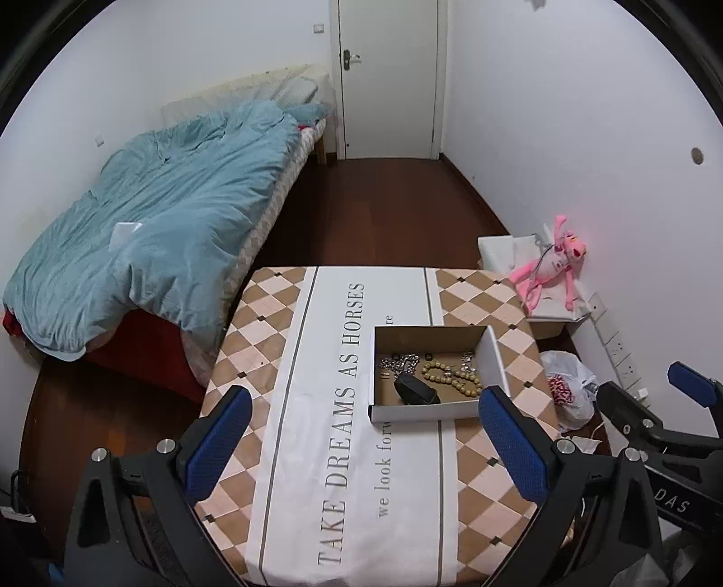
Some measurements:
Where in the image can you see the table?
(288,451)
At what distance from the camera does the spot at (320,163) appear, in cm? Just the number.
217.4
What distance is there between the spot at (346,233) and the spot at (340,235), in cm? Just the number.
3.9
